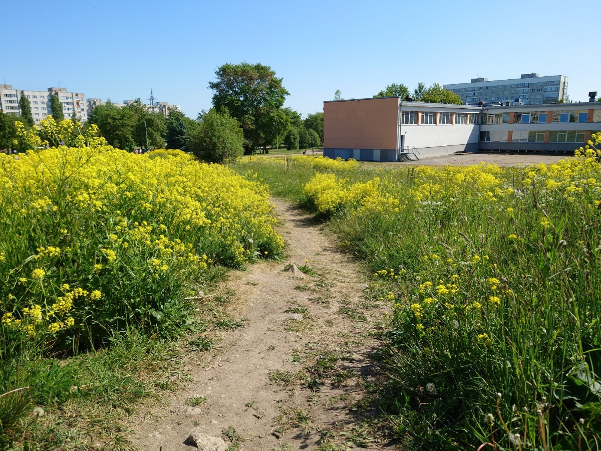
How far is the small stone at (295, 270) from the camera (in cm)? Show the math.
Edges: (285, 267), (305, 276)
Actual size ~ 36.1 cm
Apparent size = sqrt((305 - 285)**2 + (276 - 267)**2) = 22 px
Focal length ~ 400 px
Distance from the camera = focal length * actual size / apparent size = 400 * 36.1 / 22 = 656.4 cm
